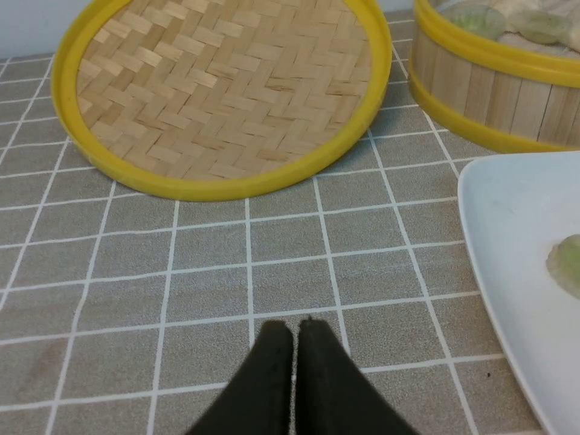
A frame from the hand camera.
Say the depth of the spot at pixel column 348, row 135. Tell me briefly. Roughly 15.2 inches.
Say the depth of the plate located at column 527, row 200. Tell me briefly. Roughly 13.1 inches.
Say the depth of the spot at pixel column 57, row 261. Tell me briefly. Roughly 13.1 inches.
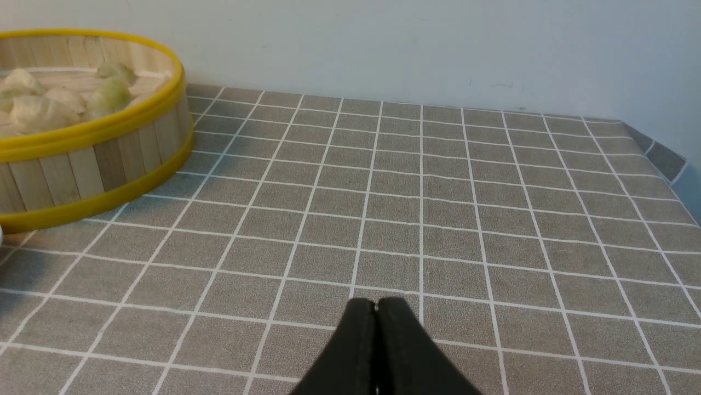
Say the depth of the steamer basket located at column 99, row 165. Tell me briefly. Roughly 14.8 inches.
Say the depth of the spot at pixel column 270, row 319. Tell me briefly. Roughly 12.5 inches.
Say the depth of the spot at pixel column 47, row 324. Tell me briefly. Roughly 12.0 inches.
